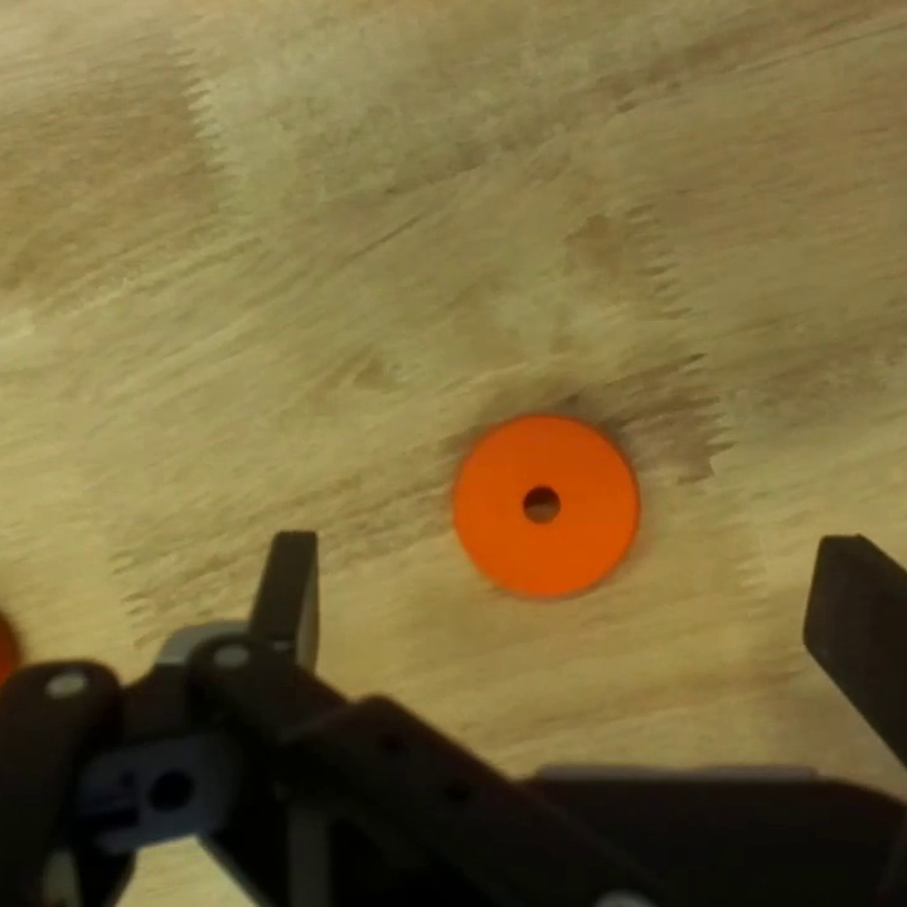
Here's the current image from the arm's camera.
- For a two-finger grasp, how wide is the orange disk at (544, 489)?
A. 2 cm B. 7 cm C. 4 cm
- C
